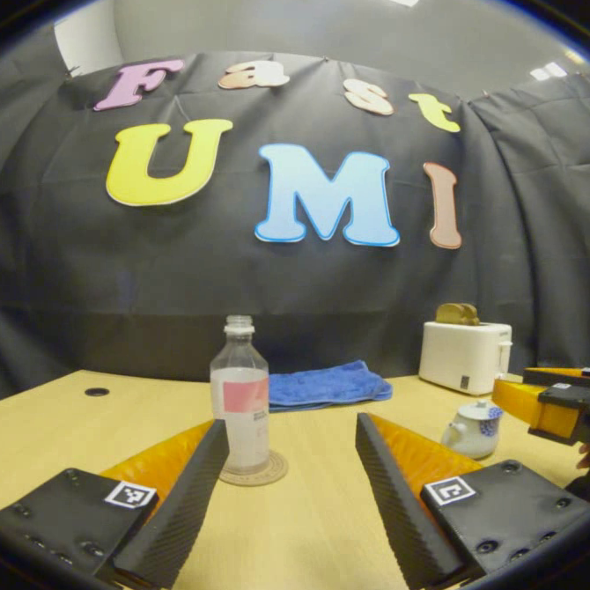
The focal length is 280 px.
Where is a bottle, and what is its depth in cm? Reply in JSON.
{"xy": [238, 369], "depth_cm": 28.1}
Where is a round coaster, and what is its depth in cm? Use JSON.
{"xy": [269, 475], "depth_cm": 28.2}
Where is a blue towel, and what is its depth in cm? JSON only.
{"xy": [343, 384], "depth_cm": 59.1}
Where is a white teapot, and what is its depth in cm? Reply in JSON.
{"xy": [469, 437], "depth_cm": 25.5}
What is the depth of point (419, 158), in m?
0.683
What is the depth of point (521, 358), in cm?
71.1
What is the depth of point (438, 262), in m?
0.682
